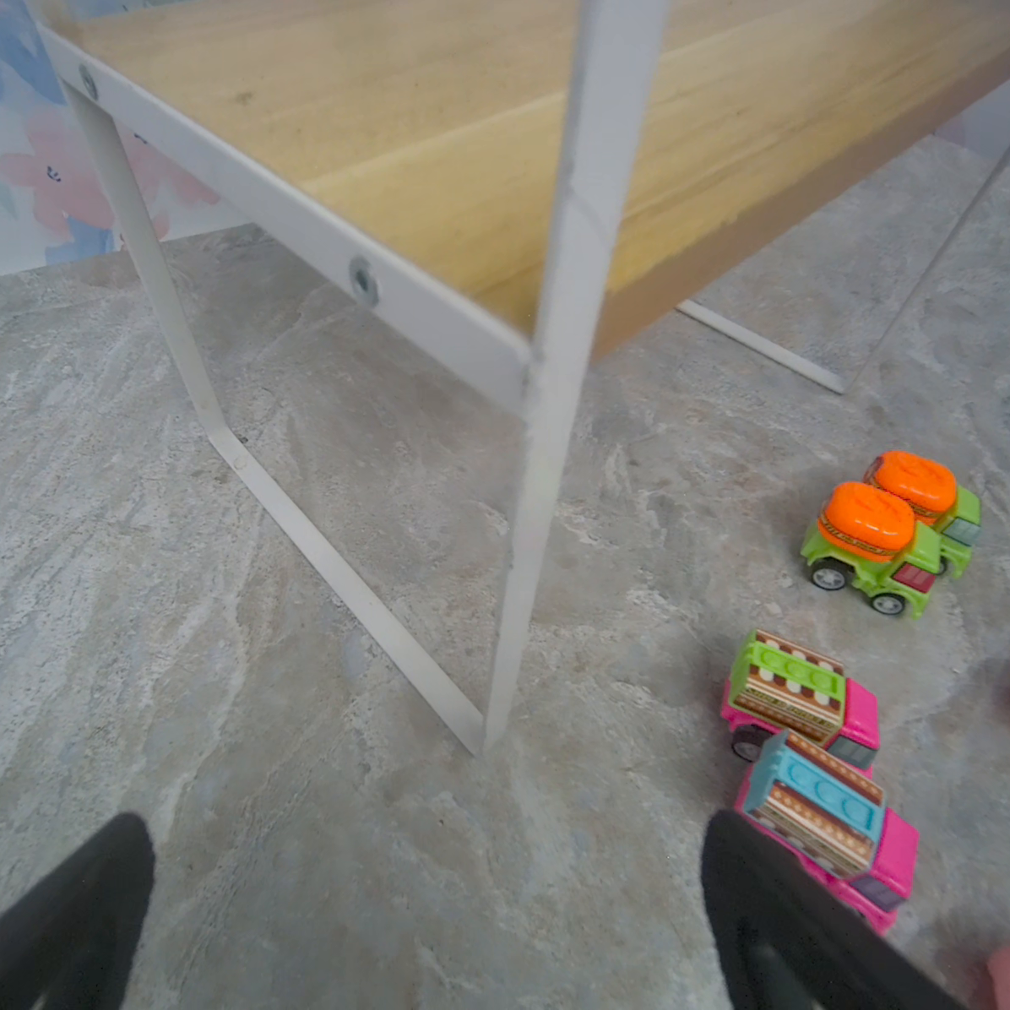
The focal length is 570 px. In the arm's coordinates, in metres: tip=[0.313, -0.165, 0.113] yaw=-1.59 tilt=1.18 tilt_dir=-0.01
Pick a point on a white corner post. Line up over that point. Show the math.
White corner post: pixel (561, 353)
Where the gripper would land: (432, 933)
Gap right in the image ≈ 0.020 m
Gap up in the image ≈ 0.043 m
Image right, in the arm's axes = (cos(yaw), sin(yaw)) = (cos(-1.59), sin(-1.59)) = (-0.019, -1.000)
Image up, in the arm's axes = (-sin(yaw), cos(yaw)) = (1.000, -0.019)
Move = gap right · image right + gap up · image up = 0.020 · (-0.019, -1.000) + 0.043 · (1.000, -0.019) = (0.043, -0.021) m
Goal = tip + move = (0.313, -0.165) + (0.043, -0.021) = (0.356, -0.186) m
Distance to move = √(0.043² + (-0.021)²) = 0.048 m
Lined up to begin with (within 0.02 m)? 0.048 ≥ 0.02, so no
